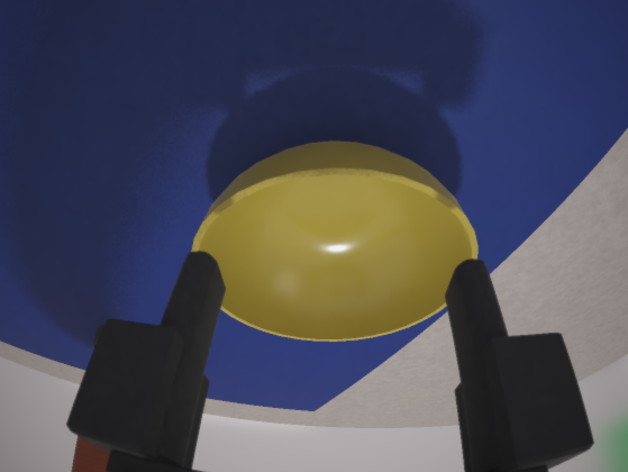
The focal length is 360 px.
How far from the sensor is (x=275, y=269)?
0.738 feet

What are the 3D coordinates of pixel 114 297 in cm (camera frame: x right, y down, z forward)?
(-19.0, 5.8, 30.1)

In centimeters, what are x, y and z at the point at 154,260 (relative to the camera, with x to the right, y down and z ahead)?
(-12.1, 1.8, 25.5)

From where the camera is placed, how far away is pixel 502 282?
164.7 centimetres

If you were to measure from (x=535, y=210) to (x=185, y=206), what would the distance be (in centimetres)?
22.8

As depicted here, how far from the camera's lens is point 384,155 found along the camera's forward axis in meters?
0.13

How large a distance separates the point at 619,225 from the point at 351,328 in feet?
5.98

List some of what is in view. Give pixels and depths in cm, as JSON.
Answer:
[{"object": "bowl", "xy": [335, 243], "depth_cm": 22.9}]

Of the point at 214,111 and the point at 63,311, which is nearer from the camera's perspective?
the point at 214,111

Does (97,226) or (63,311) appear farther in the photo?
(63,311)

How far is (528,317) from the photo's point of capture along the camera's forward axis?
1969 millimetres

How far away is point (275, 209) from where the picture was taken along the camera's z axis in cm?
20.6

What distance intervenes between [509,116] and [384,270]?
4.73 inches

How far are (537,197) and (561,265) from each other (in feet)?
5.79

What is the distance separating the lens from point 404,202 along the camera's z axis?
19.6cm

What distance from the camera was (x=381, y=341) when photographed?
0.36m

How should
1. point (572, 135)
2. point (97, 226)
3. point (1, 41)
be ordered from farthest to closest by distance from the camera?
point (97, 226) → point (572, 135) → point (1, 41)

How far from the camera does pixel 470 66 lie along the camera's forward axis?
141mm
